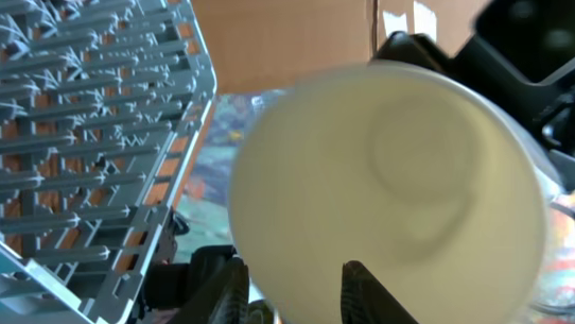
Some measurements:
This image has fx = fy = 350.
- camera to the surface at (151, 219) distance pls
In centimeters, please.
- approx. 44.9 centimeters
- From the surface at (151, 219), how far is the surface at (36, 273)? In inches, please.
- approx. 7.4 inches
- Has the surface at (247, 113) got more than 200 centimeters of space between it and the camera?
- no
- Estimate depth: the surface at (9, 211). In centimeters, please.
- approx. 34.3 centimeters
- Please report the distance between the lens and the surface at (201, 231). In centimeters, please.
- approx. 139.3 centimeters
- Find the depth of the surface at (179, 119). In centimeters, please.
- approx. 61.4 centimeters
